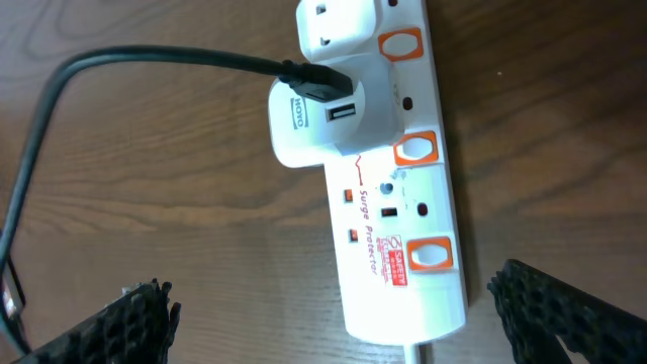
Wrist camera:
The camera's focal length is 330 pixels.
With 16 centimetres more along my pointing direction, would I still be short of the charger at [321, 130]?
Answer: No.
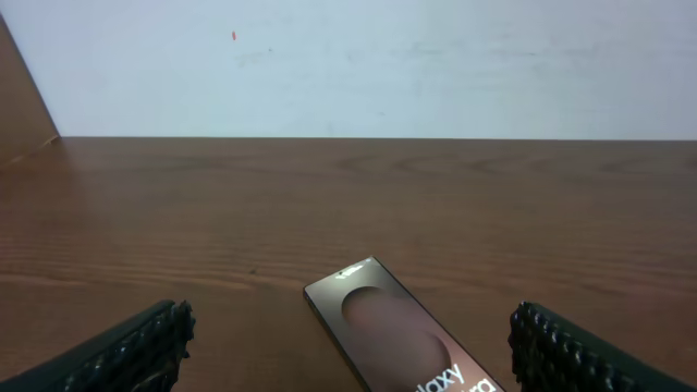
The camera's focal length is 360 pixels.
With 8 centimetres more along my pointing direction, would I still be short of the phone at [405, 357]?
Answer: Yes.
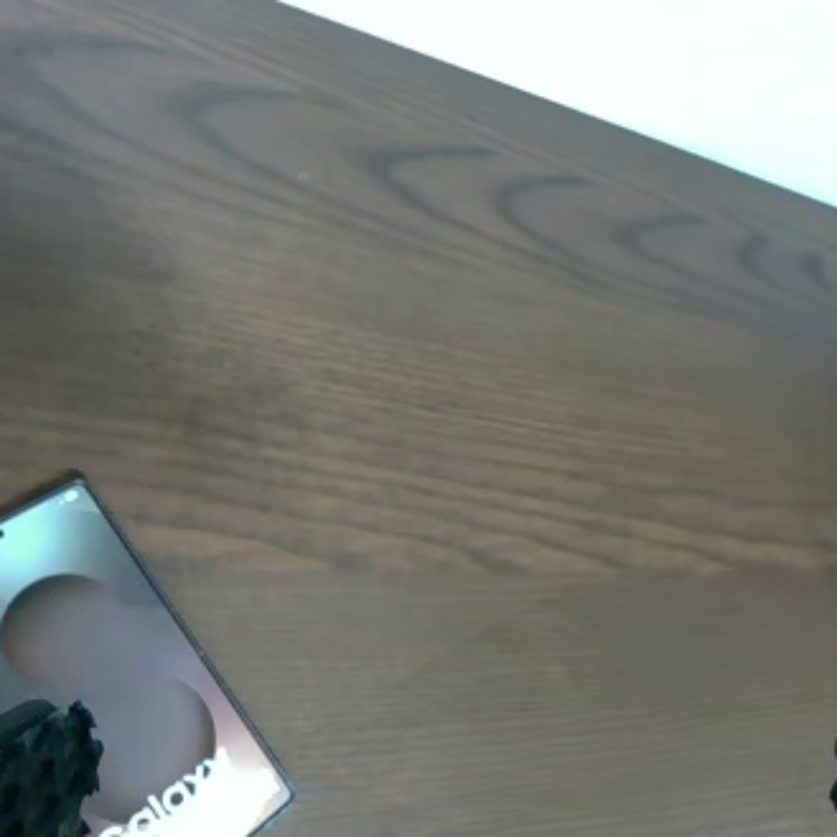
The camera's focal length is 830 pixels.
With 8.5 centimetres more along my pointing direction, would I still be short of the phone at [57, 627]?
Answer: Yes.
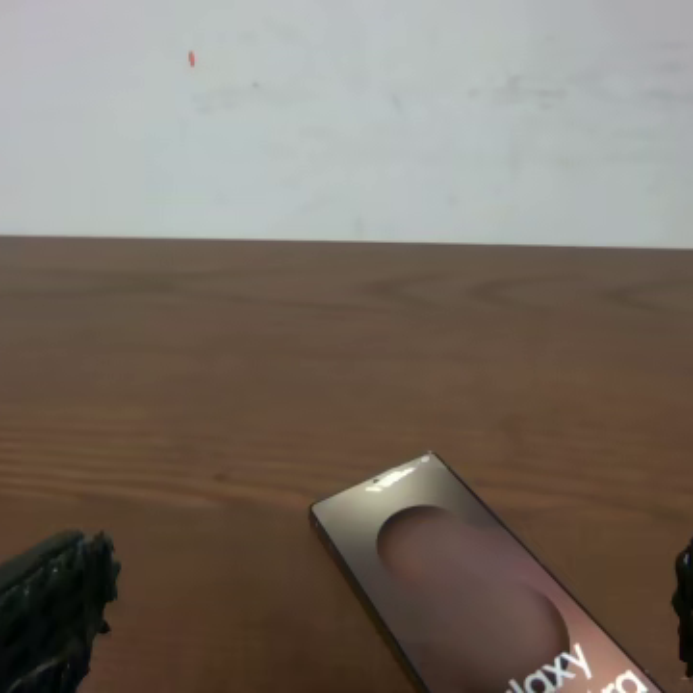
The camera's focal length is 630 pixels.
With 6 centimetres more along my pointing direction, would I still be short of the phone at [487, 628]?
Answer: Yes.
